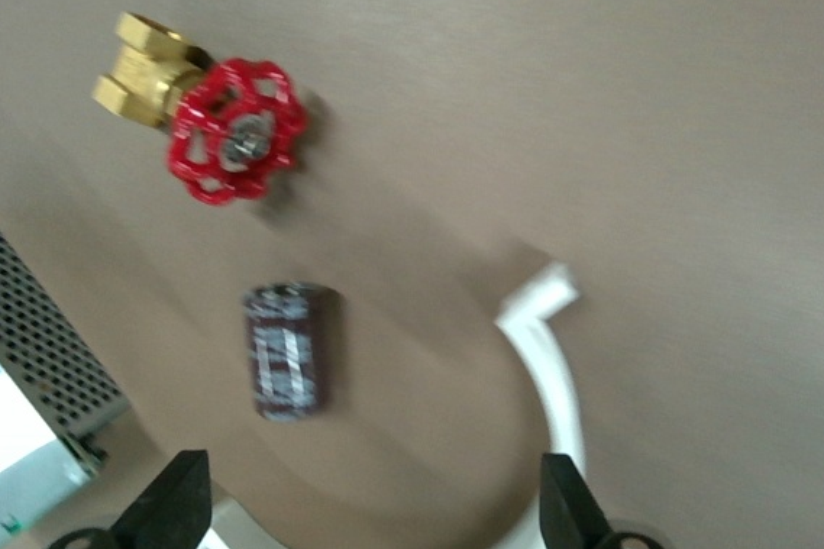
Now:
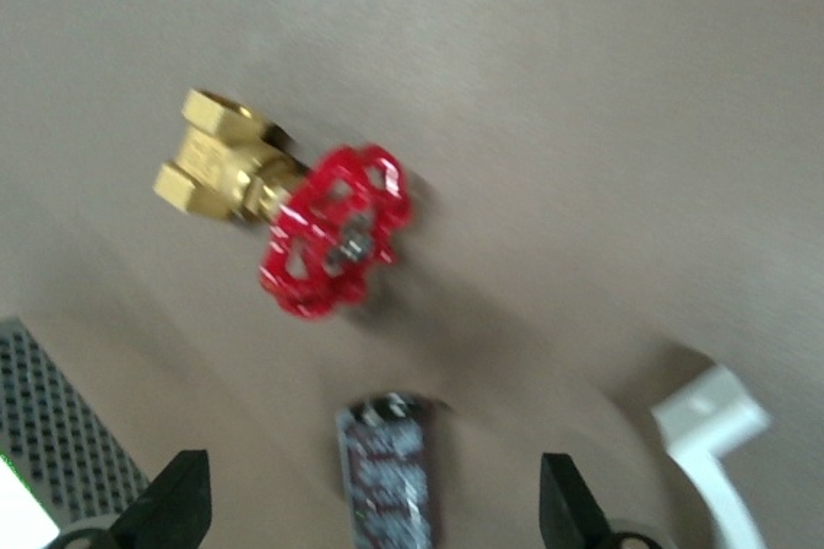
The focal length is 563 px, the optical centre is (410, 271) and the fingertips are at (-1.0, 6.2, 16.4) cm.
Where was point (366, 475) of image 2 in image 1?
[262, 341]
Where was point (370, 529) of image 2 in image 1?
[264, 385]
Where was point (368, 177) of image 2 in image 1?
[259, 85]
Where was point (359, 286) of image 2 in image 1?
[259, 182]
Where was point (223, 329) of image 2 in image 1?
[157, 224]
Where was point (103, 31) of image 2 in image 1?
out of view
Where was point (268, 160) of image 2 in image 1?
[184, 73]
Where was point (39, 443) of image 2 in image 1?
out of view
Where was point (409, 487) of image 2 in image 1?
[298, 355]
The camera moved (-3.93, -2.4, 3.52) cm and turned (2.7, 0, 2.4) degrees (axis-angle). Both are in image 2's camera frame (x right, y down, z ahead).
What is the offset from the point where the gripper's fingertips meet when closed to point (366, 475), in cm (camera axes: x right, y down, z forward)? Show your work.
In image 1: (262, 341)
Lens distortion: small
Corrected for the turn = (262, 341) rotated by (-2.7, 0, -2.4) degrees = (265, 374)
Shift in x = 265 - 366 = -101 px
Pixels from centre = 265 - 410 = -145 px
Depth = (focal length · move right - pixels from centre · move ahead) / shift = (563 · (-3.93) - (-145) · 3.52) / (-101) = (-2212.59 - (-510.4)) / (-101) = -1702.19 / (-101) = 16.9 cm
Right of the camera = (x - centre x) · depth / focal length = (366 - 410) · 16.9 / 563 = -1.3 cm
Down from the camera = (y - centre y) · depth / focal length = (475 - 271) · 16.9 / 563 = 6.1 cm
Offset = (right, down, depth) - fingertips = (-1.3, 6.1, 16.9) - (-1.0, 6.2, 16.4) = (-0.3, -0.1, 0.5) cm
Between the fingers? yes
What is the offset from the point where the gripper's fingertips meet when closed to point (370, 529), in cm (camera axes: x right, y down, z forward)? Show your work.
In image 1: (264, 385)
Lens distortion: small
Corrected for the turn = (264, 385) rotated by (-2.7, 0, -2.4) degrees = (268, 419)
Shift in y = 419 - 529 = -110 px
Pixels from centre = 419 - 271 = 148 px
Depth = (focal length · move down - pixels from centre · move ahead) / shift = (563 · (-2.4) - 148 · 3.52) / (-110) = (-1351.2 - 520.96) / (-110) = -1872.16 / (-110) = 17.0 cm
Right of the camera = (x - centre x) · depth / focal length = (370 - 410) · 17.0 / 563 = -1.2 cm
Down from the camera = (y - centre y) · depth / focal length = (529 - 271) · 17.0 / 563 = 7.8 cm
Offset = (right, down, depth) - fingertips = (-1.2, 7.8, 17.0) - (-1.0, 6.2, 16.4) = (-0.2, 1.6, 0.6) cm
Between the fingers? maybe
